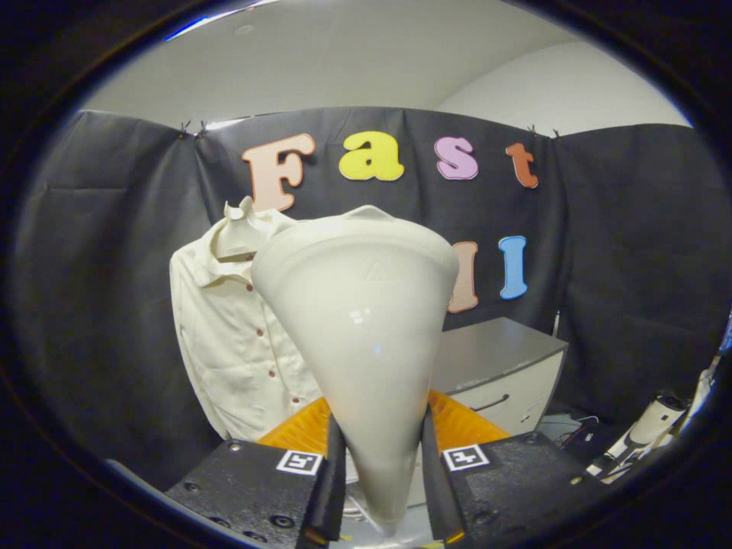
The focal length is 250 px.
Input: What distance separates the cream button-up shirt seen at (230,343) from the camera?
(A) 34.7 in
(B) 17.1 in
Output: (B)
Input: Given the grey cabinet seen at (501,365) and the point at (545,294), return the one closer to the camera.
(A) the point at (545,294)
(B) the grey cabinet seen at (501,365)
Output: (B)
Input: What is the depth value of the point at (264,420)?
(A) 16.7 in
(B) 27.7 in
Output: (A)
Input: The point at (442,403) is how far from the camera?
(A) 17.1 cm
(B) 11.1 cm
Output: (B)
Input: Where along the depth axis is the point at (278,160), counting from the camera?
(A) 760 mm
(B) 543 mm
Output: (A)
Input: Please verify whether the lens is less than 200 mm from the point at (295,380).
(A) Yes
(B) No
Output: (B)
